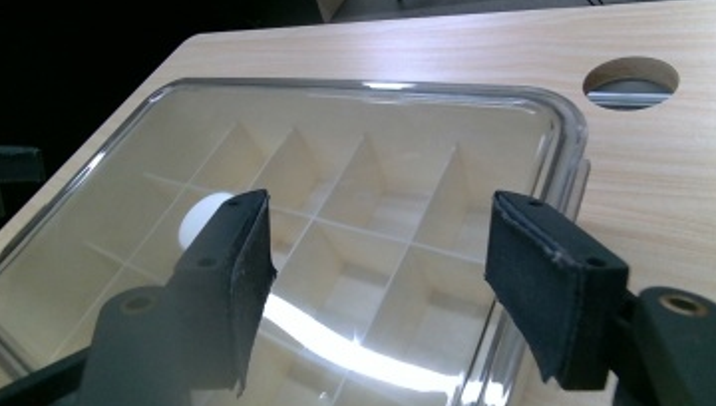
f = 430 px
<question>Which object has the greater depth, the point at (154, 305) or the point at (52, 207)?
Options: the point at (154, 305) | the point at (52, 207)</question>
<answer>the point at (52, 207)</answer>
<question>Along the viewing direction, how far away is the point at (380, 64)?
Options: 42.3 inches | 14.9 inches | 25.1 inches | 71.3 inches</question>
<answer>14.9 inches</answer>
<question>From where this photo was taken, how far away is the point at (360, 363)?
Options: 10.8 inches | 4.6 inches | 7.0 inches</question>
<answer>7.0 inches</answer>
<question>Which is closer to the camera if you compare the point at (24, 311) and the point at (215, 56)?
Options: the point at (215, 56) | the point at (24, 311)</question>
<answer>the point at (24, 311)</answer>
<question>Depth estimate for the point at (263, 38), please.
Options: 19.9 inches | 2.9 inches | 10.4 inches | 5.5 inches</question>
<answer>19.9 inches</answer>
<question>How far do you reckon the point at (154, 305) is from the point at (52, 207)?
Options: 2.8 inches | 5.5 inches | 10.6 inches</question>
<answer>10.6 inches</answer>
